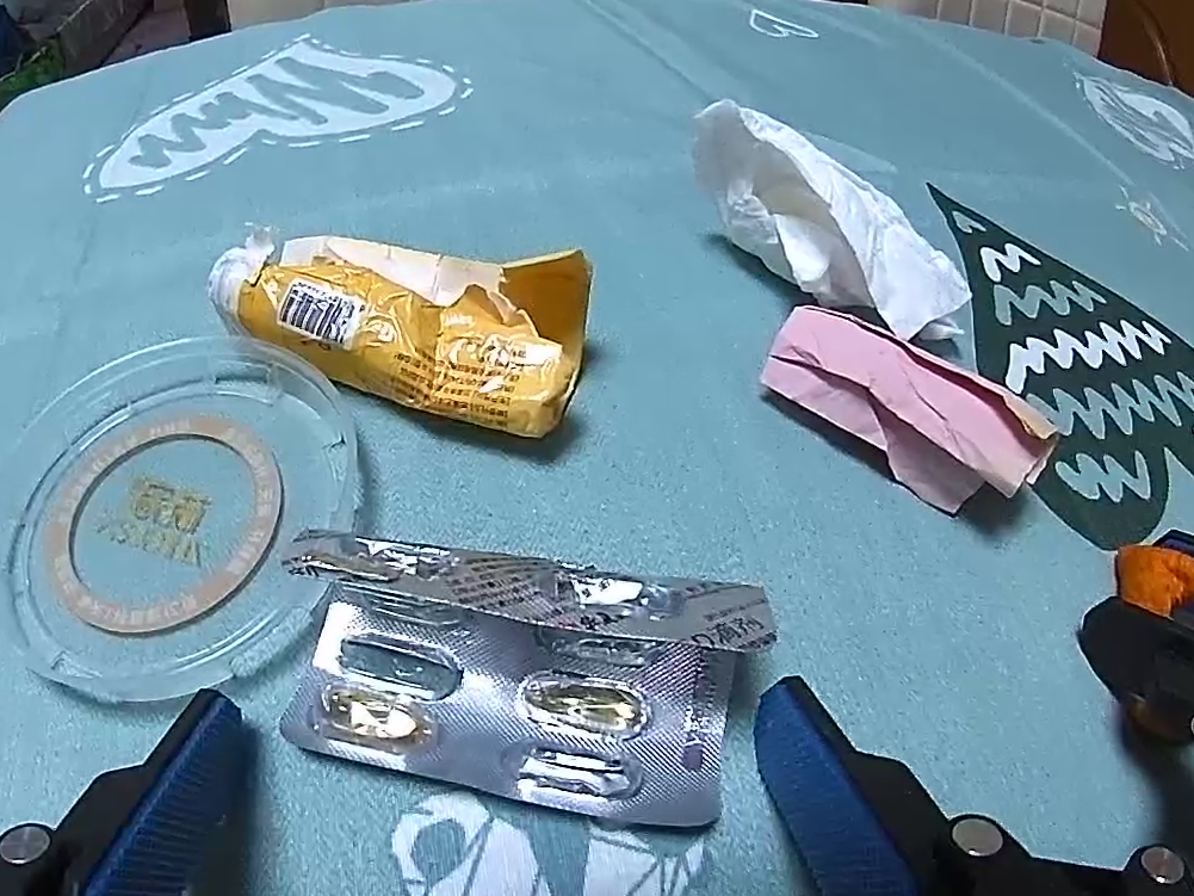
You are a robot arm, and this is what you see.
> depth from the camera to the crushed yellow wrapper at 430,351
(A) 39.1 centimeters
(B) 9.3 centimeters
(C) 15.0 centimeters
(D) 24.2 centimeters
C
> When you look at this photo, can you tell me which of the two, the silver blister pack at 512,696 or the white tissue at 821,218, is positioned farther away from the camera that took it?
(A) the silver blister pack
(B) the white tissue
B
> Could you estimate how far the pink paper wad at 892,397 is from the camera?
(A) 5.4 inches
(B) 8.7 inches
A
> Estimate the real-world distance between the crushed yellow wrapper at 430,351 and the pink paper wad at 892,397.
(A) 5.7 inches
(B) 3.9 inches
B
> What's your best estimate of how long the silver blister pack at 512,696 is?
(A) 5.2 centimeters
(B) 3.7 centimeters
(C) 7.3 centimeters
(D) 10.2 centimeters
C
